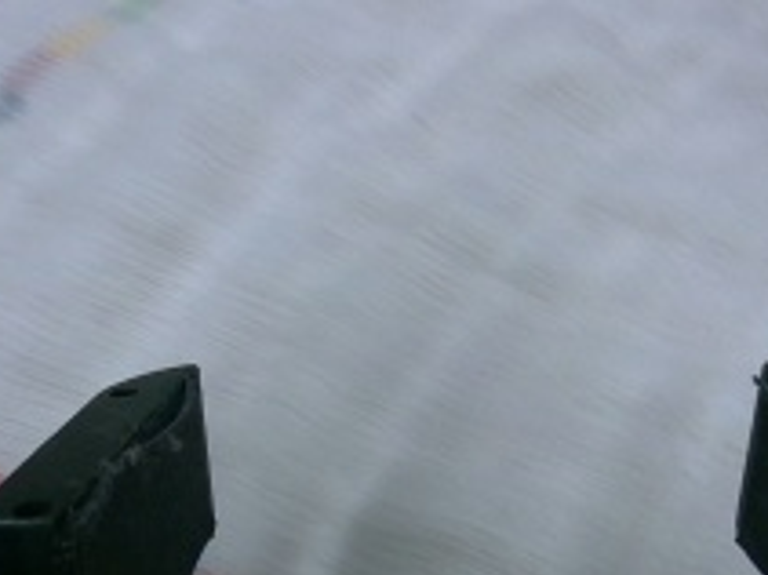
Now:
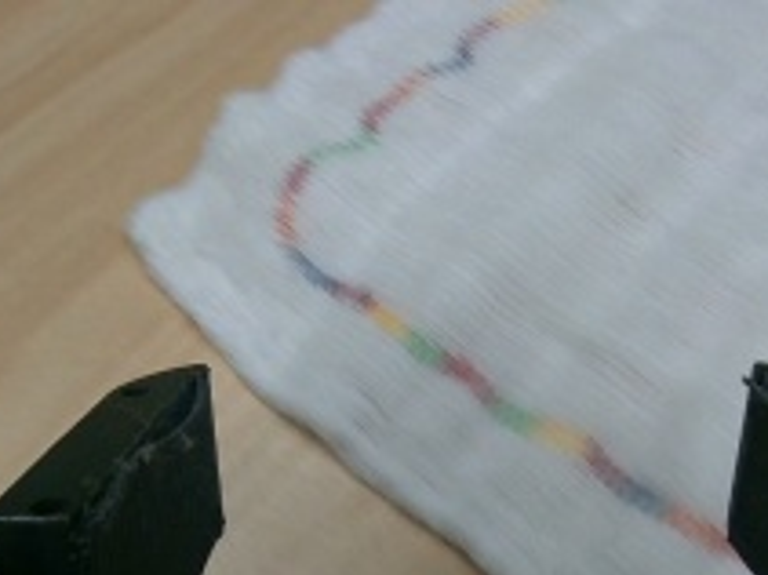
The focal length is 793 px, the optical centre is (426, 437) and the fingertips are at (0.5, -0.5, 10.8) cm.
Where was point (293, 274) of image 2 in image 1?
out of view
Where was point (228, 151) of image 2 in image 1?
out of view
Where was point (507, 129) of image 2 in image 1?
[40, 185]
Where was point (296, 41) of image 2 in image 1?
out of view
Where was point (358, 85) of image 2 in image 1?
out of view
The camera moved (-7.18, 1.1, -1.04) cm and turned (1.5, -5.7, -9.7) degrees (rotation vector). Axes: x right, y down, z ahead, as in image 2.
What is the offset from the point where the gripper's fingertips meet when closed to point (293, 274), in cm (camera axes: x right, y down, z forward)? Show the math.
In image 1: out of view, so can't triangulate
Estimated depth ≈ 16.9 cm
Right of the camera = (x - centre x) · depth / focal length = (293 - 426) · 16.9 / 793 = -2.8 cm
Down from the camera = (y - centre y) · depth / focal length = (274 - 437) · 16.9 / 793 = -3.5 cm
From the fingertips = (right, down, depth) - fingertips = (-2.8, -3.5, 16.9) - (0.5, -0.5, 10.8) = (-3.3, -3.0, 6.1) cm
Between the fingers? no
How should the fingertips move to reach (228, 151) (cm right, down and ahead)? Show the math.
In image 1: out of view, so can't triangulate
Estimated depth ≈ 18.6 cm
Right of the camera = (x - centre x) · depth / focal length = (228 - 426) · 18.6 / 793 = -4.6 cm
Down from the camera = (y - centre y) · depth / focal length = (151 - 437) · 18.6 / 793 = -6.7 cm
From the fingertips = (right, down, depth) - fingertips = (-4.6, -6.7, 18.6) - (0.5, -0.5, 10.8) = (-5.1, -6.2, 7.8) cm
Between the fingers? no
